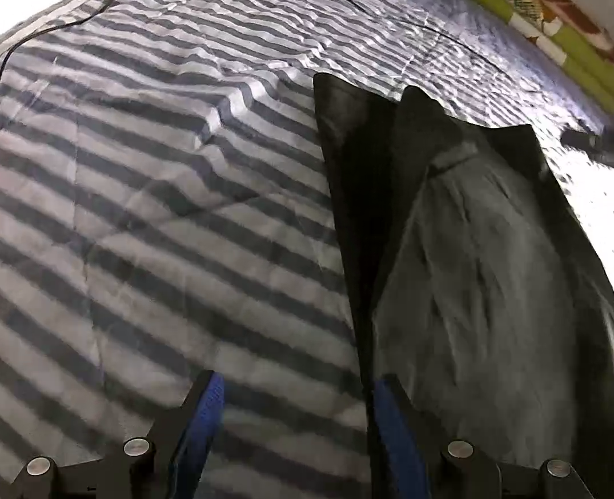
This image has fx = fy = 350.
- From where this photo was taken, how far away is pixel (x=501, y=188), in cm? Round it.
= 24
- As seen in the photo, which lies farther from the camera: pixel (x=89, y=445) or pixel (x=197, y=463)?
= pixel (x=89, y=445)
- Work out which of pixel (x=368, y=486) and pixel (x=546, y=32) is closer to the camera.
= pixel (x=368, y=486)
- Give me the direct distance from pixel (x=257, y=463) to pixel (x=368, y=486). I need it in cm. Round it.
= 5
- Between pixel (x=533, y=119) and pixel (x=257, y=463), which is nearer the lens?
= pixel (x=257, y=463)
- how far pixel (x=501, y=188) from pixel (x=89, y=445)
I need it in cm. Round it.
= 30
